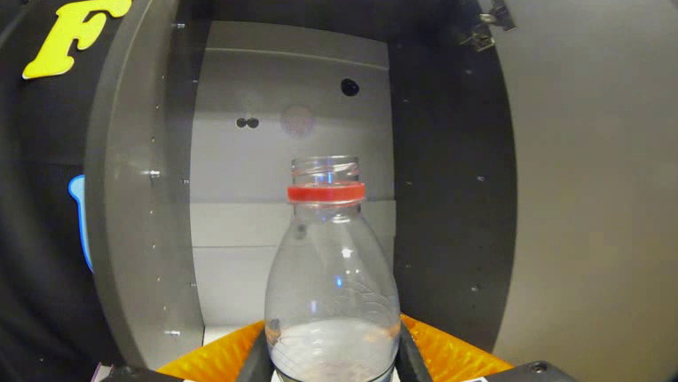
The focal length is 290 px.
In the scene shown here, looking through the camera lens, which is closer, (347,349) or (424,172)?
(347,349)

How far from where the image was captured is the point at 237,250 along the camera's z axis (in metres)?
0.420

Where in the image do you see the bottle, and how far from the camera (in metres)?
[333,306], 0.093 metres

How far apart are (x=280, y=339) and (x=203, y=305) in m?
0.395

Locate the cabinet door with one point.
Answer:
[618,200]

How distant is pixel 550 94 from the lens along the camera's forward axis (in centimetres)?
21.0

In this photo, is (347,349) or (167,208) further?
(167,208)

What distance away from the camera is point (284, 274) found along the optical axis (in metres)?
0.104

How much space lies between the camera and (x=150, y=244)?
0.191 meters

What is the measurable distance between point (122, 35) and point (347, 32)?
0.472 meters

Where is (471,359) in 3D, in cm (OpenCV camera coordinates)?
(5.2, 7.4, 8.3)

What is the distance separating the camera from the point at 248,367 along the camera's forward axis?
8.6 centimetres

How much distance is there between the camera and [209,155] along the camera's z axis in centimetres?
41.6

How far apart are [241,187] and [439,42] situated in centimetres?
41.1

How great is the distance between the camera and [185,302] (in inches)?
11.33

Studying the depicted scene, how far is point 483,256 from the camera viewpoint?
0.317m

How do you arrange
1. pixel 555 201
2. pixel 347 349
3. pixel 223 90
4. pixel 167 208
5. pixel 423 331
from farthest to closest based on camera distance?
pixel 223 90 > pixel 167 208 > pixel 555 201 > pixel 423 331 > pixel 347 349

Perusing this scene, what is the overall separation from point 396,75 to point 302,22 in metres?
0.217

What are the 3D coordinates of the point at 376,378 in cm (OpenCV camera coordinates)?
(1.6, 8.6, 9.1)
